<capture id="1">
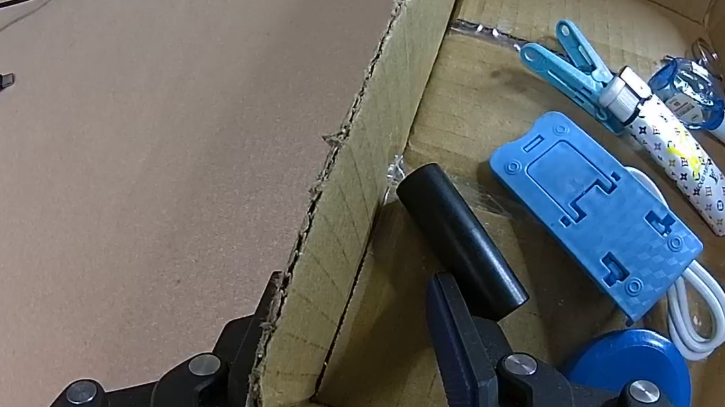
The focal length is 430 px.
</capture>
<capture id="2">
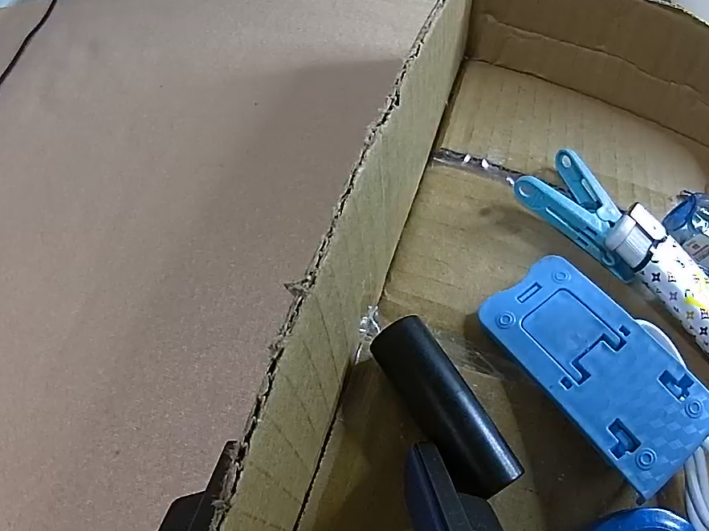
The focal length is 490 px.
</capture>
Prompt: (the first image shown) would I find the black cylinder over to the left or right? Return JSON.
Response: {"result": "right"}

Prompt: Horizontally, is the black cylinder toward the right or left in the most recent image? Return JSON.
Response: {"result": "right"}

